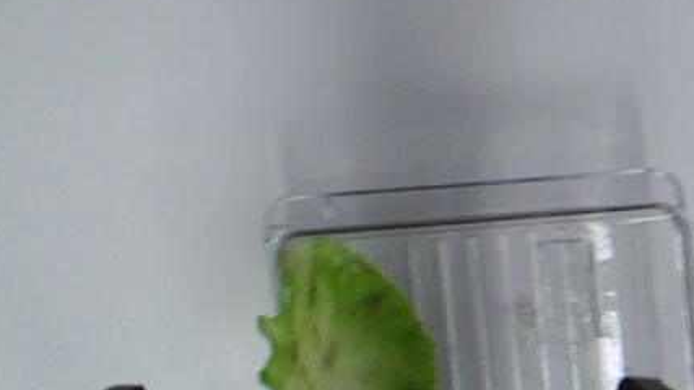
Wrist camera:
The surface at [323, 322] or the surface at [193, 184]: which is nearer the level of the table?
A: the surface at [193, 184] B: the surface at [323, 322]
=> A
